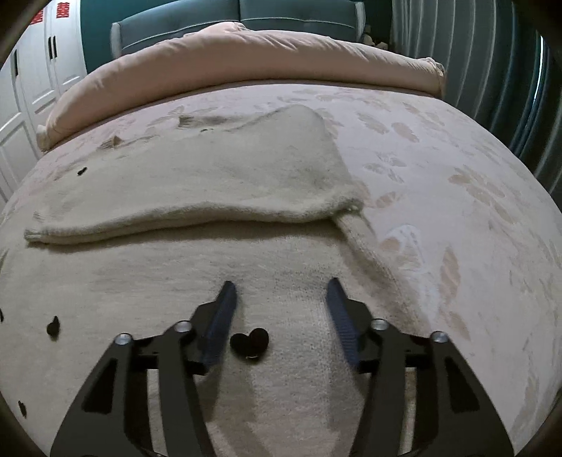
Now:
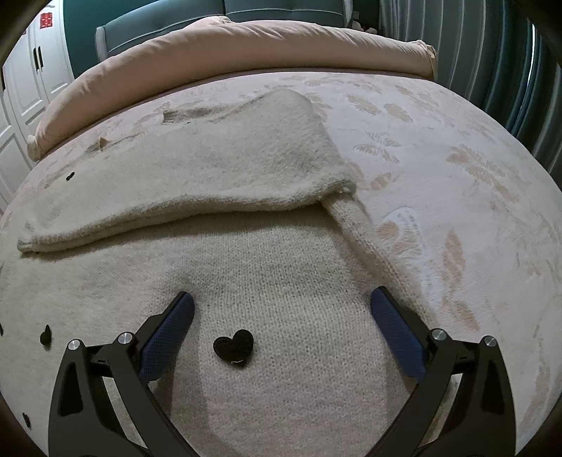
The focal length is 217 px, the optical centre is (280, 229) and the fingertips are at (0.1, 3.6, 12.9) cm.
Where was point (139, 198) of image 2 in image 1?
[159, 201]
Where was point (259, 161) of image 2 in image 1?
[275, 175]
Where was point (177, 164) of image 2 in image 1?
[196, 171]
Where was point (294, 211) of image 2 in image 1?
[306, 223]
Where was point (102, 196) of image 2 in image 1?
[119, 195]
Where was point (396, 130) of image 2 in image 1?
[402, 150]
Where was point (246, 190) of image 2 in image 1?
[264, 202]
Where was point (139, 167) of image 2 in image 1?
[158, 171]
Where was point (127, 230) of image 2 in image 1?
[145, 230]
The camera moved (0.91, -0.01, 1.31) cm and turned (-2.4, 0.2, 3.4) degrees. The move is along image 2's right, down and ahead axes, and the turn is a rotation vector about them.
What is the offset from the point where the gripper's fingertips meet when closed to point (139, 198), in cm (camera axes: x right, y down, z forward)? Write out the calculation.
Same point in image 1: (159, 201)
Lens distortion: too large to triangulate
Depth by eye ≈ 14.3 cm
Right of the camera ≈ -11.1 cm
Down from the camera ≈ -2.4 cm
From the fingertips = (right, down, depth) − fingertips = (-11.1, -2.4, 14.3) − (0.1, 3.6, 12.9) = (-11.2, -6.0, 1.4) cm
If I closed now, would that point be between the fingertips? no
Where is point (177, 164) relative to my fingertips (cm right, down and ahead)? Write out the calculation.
Same point in image 1: (196, 171)
Lens distortion: too large to triangulate
Depth by eye ≈ 17.2 cm
Right of the camera ≈ -9.2 cm
Down from the camera ≈ -5.7 cm
From the fingertips = (right, down, depth) − fingertips = (-9.2, -5.7, 17.2) − (0.1, 3.6, 12.9) = (-9.3, -9.3, 4.3) cm
If I closed now, would that point be between the fingertips? no
